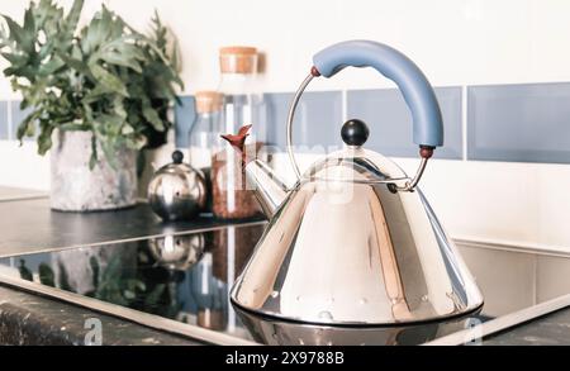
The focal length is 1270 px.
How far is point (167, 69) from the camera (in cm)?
175.2
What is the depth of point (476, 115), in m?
1.42
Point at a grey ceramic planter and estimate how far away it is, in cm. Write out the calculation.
Location: (88, 180)
Edges: (51, 160), (136, 195)
Span in the image = √((136 − 51)² + (195 − 160)²) = 92 px
True span ≈ 12.7 cm
Distance from the camera = focal length × true span ÷ span in the image = 1270 × 12.7 ÷ 92 = 175.3 cm
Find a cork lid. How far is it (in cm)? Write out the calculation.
Location: (238, 60)
Edges: (219, 58), (256, 60)
Span in the image = √((256 − 219)² + (60 − 58)²) = 37 px
True span ≈ 4.7 cm
Distance from the camera = focal length × true span ÷ span in the image = 1270 × 4.7 ÷ 37 = 161.3 cm
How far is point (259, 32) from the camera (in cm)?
165.5
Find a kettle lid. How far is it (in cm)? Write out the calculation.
Location: (355, 161)
Edges: (309, 167), (404, 172)
Span in the image = √((404 − 309)² + (172 − 167)²) = 95 px
True span ≈ 8.5 cm
Distance from the camera = focal length × true span ÷ span in the image = 1270 × 8.5 ÷ 95 = 113.6 cm
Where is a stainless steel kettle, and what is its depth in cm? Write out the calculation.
Location: (356, 223)
Edges: (343, 324), (376, 43)
Span in the image = √((376 − 343)² + (324 − 43)²) = 283 px
True span ≈ 24.7 cm
Distance from the camera = focal length × true span ÷ span in the image = 1270 × 24.7 ÷ 283 = 110.8 cm
